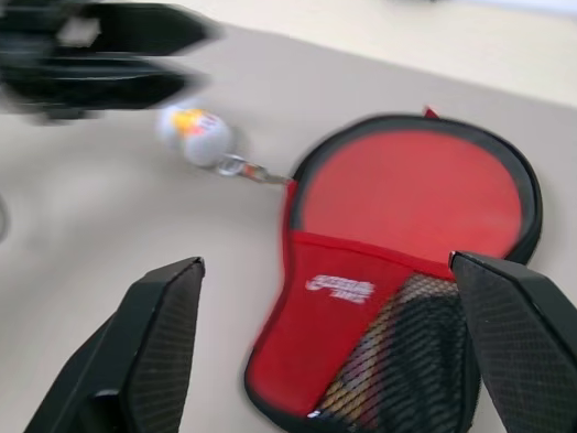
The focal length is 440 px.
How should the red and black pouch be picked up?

Grip its fabric body gently and lift slowly, so the charm clipped to it doesn't snag.

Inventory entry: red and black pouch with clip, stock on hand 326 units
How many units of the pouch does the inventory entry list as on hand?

The entry lists 326 units on hand.

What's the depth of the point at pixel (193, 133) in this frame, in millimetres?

That's 364 mm.

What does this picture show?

A red and black pouch with a mesh pocket and a round white charm clipped to it lies on a pale surface, with black gripper parts around the edges of the view.

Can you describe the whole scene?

A red pouch with black edging rests on a light grey surface, with white lettering on its front and a mesh section beside it. A white ball-like charm with a yellow and orange patch hangs from a metal clip at its side. Dark gripper fingers reach in from the lower corners, and another blurry black part shows at the upper left.

